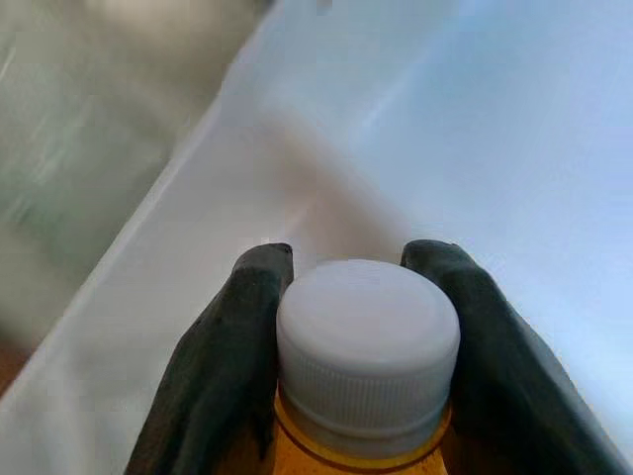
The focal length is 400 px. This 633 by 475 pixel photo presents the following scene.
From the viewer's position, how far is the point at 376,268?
0.239 ft

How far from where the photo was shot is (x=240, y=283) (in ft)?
0.232

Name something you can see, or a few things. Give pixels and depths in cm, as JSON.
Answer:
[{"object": "white cap", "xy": [369, 346], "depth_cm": 5.7}, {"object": "orange bottle", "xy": [345, 439], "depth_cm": 5.9}]

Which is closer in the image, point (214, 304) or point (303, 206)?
point (214, 304)

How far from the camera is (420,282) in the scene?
0.069 metres

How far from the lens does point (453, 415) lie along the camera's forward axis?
6.2 cm

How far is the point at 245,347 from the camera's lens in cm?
5.9

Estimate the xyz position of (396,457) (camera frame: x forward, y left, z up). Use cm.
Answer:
(5.9, -1.2, -3.3)

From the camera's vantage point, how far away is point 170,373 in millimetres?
59

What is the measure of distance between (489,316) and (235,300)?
41 mm

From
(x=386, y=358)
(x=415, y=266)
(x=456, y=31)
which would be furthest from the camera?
(x=456, y=31)

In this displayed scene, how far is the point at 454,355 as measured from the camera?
0.195ft

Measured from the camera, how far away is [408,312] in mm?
63

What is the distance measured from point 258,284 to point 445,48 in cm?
16.4

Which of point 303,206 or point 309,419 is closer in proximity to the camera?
point 309,419

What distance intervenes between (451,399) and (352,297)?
22 millimetres

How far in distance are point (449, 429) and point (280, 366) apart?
0.028m

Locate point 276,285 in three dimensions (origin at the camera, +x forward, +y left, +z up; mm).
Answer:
(72, 7, -9)
